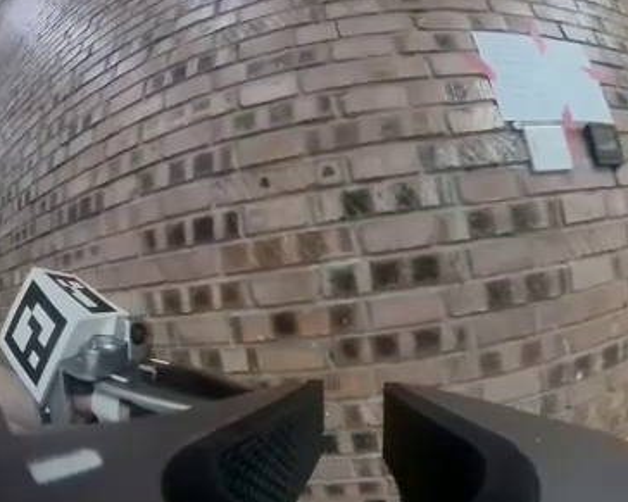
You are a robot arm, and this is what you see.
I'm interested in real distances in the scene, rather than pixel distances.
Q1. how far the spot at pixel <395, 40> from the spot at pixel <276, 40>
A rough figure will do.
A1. Roughly 9 inches

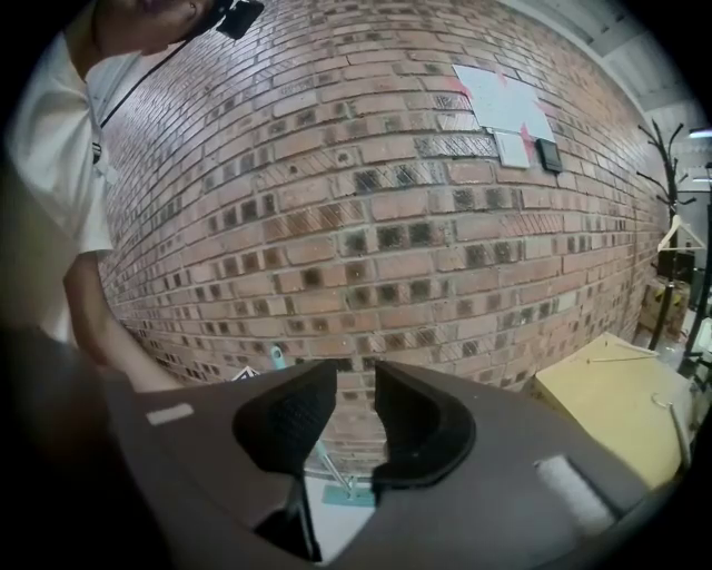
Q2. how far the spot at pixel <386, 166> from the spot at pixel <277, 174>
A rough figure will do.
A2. Roughly 9 inches

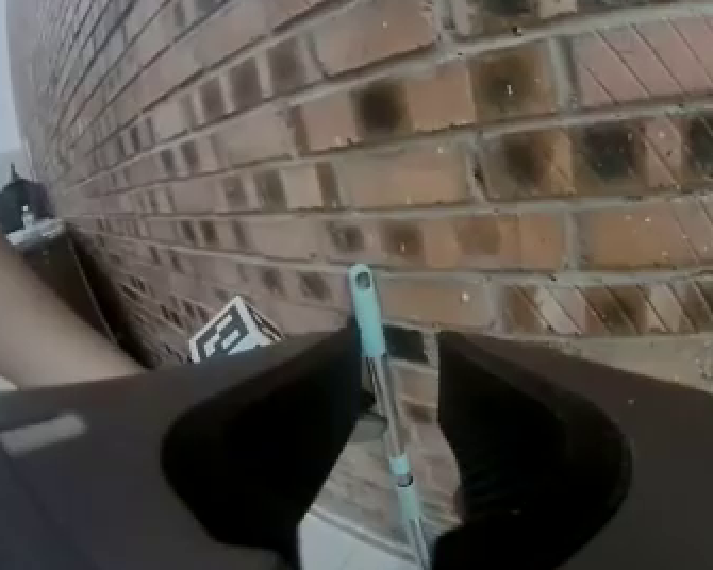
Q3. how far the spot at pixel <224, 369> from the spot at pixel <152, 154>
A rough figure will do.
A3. Roughly 22 inches

